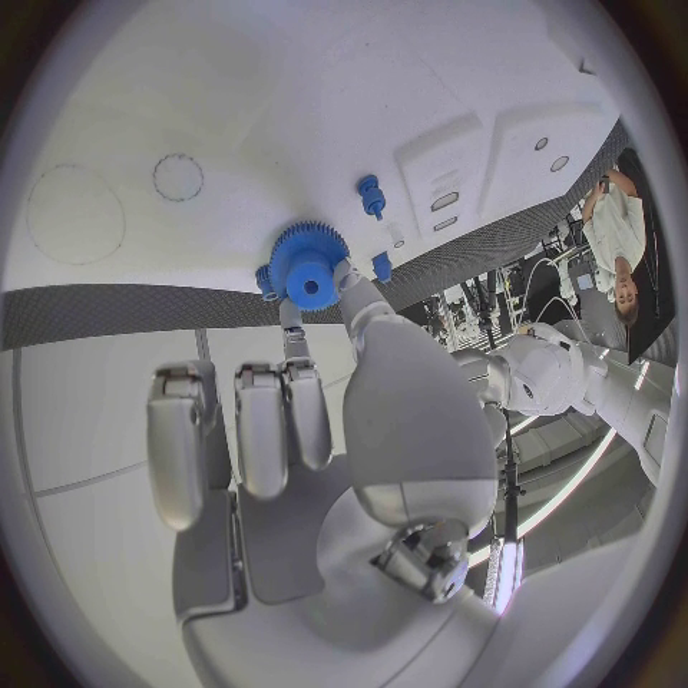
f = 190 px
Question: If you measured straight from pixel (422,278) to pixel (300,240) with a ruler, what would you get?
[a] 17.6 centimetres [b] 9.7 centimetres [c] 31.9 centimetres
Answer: [c] 31.9 centimetres

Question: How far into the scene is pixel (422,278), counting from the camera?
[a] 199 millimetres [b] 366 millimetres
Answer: [b] 366 millimetres

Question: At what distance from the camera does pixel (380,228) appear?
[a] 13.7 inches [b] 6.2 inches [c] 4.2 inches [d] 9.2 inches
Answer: [b] 6.2 inches

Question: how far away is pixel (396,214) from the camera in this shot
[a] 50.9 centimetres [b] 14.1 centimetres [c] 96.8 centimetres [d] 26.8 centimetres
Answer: [b] 14.1 centimetres

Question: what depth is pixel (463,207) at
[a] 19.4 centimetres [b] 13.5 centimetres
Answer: [b] 13.5 centimetres

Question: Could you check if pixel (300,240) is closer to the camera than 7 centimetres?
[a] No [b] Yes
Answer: [a] No

